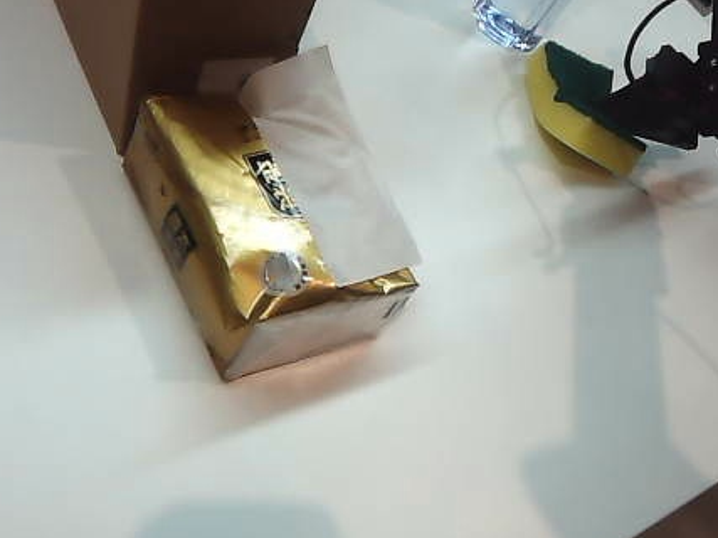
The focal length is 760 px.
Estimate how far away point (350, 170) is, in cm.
40.1
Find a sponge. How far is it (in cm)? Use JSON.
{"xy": [569, 83], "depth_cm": 56.4}
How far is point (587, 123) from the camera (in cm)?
55.8
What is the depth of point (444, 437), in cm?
42.0
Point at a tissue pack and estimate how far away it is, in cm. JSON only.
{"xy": [269, 305], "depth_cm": 34.5}
